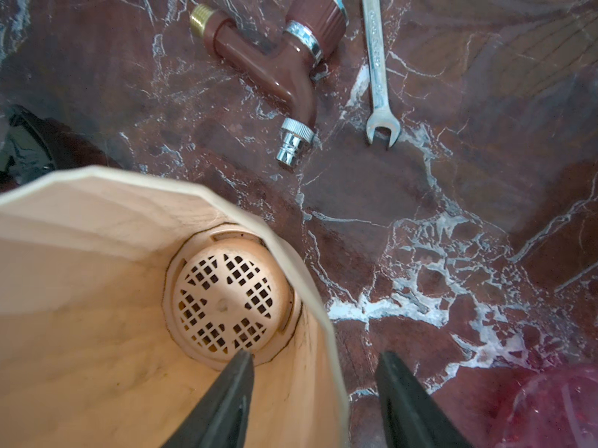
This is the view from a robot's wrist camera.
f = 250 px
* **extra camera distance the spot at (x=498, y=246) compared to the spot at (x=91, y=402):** 6 centimetres
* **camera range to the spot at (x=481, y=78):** 19 centimetres
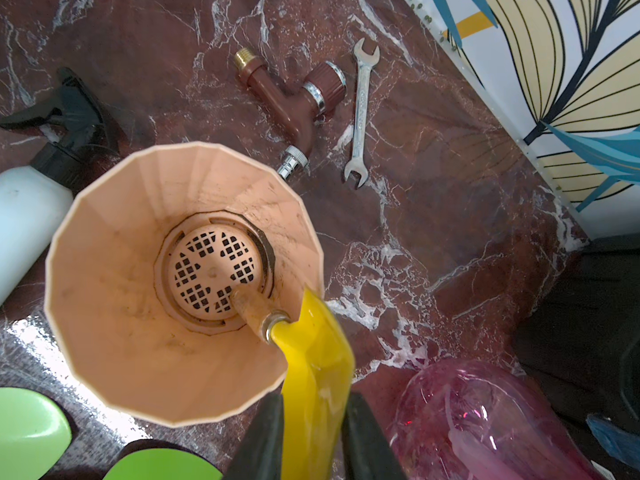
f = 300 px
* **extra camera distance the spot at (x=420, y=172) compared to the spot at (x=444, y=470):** 8 centimetres
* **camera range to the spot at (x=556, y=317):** 32 centimetres
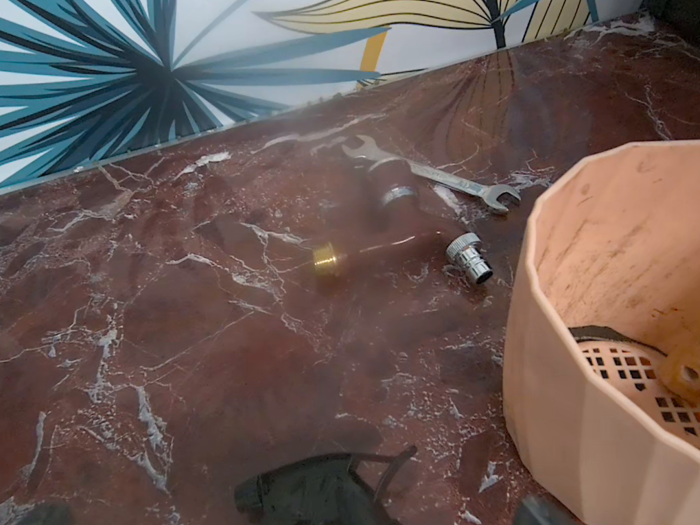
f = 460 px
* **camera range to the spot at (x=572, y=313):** 28 centimetres
